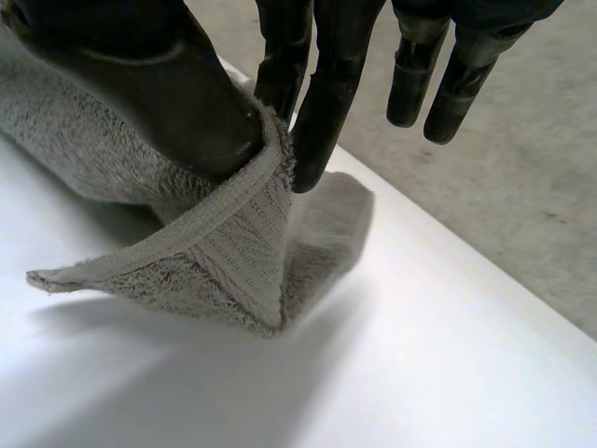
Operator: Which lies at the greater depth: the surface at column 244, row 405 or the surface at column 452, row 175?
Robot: The surface at column 452, row 175.
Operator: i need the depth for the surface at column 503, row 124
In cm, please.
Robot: 54.9 cm.
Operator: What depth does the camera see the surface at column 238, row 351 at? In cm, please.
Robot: 17.4 cm.
